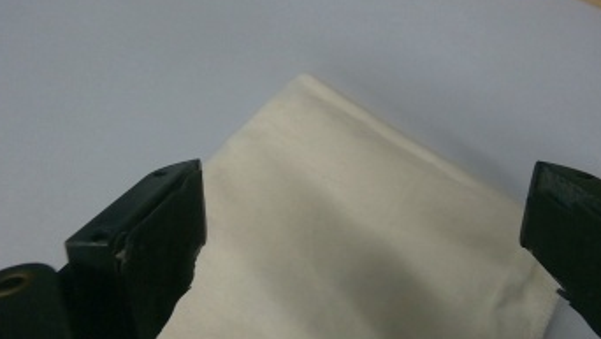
How far away does the surface at column 301, row 137 sit from the point where this was shot? Round it. From the viewpoint of this photo, the surface at column 301, row 137 is 19 cm away.
the surface at column 557, row 222 further from lens than the surface at column 36, row 158
Answer yes or no. no
How far from the surface at column 36, row 158 is the surface at column 50, row 100? Round it. The distance separating the surface at column 50, row 100 and the surface at column 36, row 158 is roughly 4 cm.
What's the spatial distance between the surface at column 301, row 137 and the surface at column 139, row 53? Round it. Straight-line distance, the surface at column 301, row 137 to the surface at column 139, row 53: 12 cm.
Tell me the distance between the camera and the surface at column 139, row 53. Round it. Along the camera's viewing axis, the surface at column 139, row 53 is 24 cm out.
Would the surface at column 50, row 100 be farther from the viewpoint than the surface at column 290, row 129? Answer yes or no. yes
